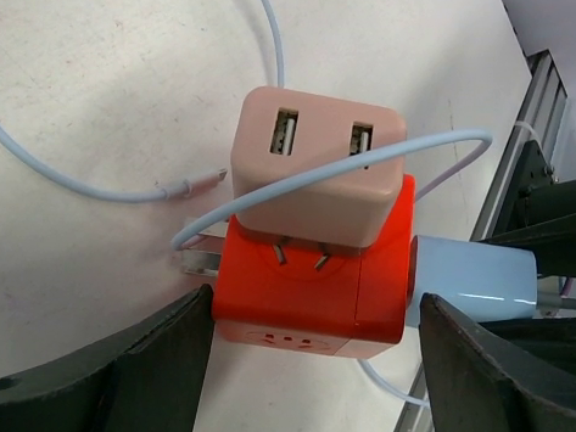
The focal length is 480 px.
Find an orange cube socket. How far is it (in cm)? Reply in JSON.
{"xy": [286, 297], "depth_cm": 14.2}
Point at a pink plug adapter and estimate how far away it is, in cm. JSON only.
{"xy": [292, 132], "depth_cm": 11.3}
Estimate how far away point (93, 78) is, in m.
0.17
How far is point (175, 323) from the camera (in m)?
0.12
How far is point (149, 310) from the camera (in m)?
0.17
